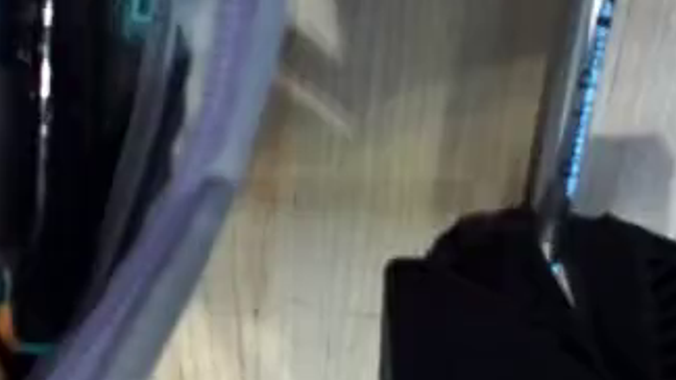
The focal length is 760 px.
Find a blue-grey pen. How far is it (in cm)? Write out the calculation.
Pixel: (572, 84)
Edges: (544, 81), (598, 92)
Span in pixels = √((598 - 544)² + (92 - 81)²) = 55 px
Real span ≈ 1.3 cm
Distance from the camera = focal length × real span / span in pixels = 760 × 1.3 / 55 = 18.0 cm
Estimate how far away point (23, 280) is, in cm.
14.4
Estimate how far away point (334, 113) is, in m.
0.189
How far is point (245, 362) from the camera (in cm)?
21.0
